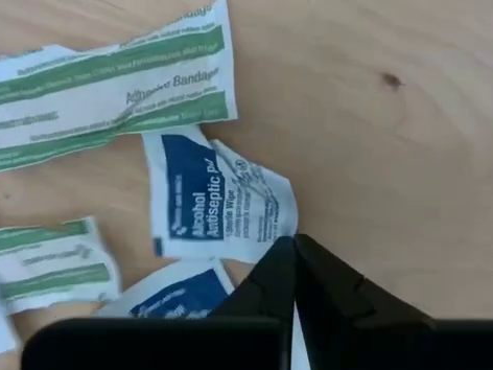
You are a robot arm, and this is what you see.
- Laying a cloth over one half of the frame, right or left, which half leaves the long green-striped strip at (158, 53) uncovered?
- right
- Reading the photo row by row from the top, which of the blue-marked alcohol pad packet at (222, 202) or the long green-striped strip at (158, 53) would you reach first?
- the long green-striped strip
